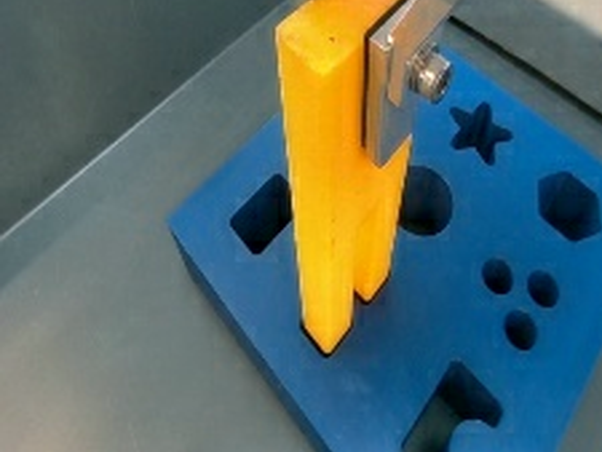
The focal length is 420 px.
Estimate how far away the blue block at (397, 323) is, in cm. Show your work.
Actual span ≈ 23.5 cm
Edges: (297, 417), (585, 150)
Span in the image = √((585 - 297)² + (417 - 150)²) = 393 px
Distance from the camera = focal length × actual span / span in the image = 420 × 23.5 / 393 = 25.1 cm
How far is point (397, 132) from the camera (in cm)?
13.8
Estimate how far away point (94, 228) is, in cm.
32.0
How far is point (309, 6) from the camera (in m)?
0.121
